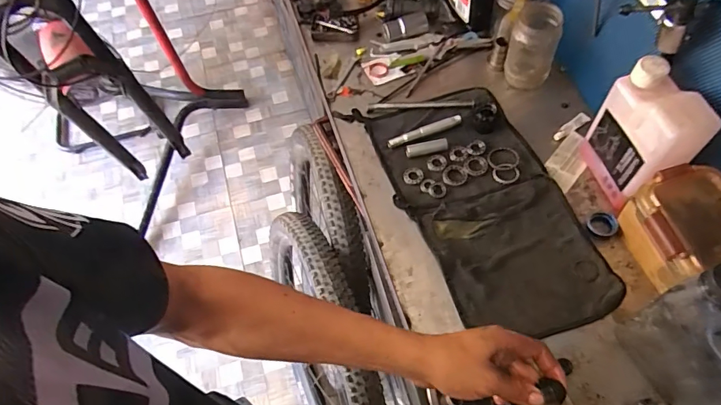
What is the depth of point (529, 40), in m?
0.700
